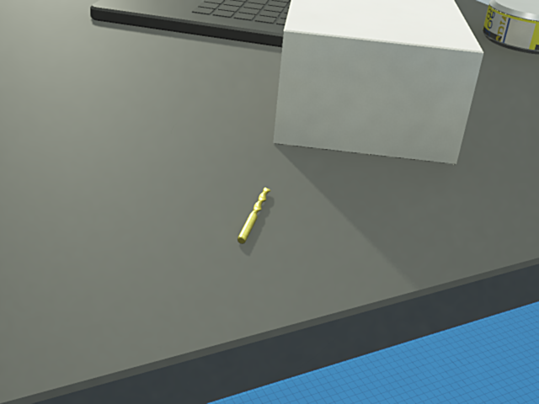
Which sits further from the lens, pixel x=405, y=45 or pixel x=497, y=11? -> Pixel x=497, y=11
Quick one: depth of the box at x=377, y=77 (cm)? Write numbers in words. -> Forty centimetres
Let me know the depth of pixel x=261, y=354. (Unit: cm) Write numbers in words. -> Twenty-eight centimetres
